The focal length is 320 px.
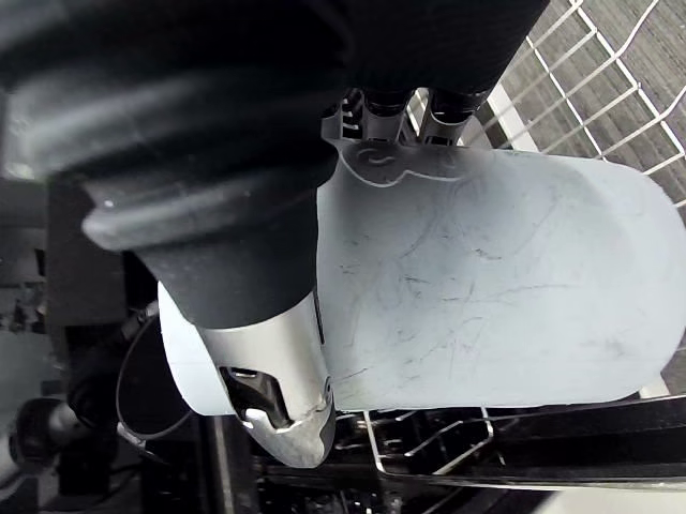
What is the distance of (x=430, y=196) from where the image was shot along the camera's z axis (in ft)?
0.278

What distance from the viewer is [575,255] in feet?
0.281

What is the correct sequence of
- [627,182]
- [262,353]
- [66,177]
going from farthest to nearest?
[627,182]
[262,353]
[66,177]

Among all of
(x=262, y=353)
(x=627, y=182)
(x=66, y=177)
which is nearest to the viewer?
(x=66, y=177)

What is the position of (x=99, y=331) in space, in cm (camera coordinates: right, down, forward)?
(-10.1, 2.7, 14.0)

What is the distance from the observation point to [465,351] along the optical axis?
3.35 inches

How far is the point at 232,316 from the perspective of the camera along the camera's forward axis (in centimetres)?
6.3

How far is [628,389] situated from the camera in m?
0.095

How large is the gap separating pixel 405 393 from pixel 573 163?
8.4 cm

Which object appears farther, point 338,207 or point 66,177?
point 338,207

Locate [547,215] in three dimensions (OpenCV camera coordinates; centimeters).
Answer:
(5.7, -1.4, 8.6)

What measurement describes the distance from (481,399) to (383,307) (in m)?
0.042

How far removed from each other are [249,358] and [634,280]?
0.102 meters

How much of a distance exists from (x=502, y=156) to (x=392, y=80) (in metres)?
0.038

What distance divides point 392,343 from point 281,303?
0.110 ft

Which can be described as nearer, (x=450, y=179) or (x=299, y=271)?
(x=299, y=271)

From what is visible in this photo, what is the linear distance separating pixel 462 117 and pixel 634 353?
9.2 cm

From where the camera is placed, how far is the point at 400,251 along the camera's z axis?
81 mm

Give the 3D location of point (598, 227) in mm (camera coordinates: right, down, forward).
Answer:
(72, -11, 88)

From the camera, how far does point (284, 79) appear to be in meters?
0.044

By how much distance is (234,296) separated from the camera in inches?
2.37

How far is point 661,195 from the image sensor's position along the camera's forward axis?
98 mm

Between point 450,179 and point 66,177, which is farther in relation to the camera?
point 450,179
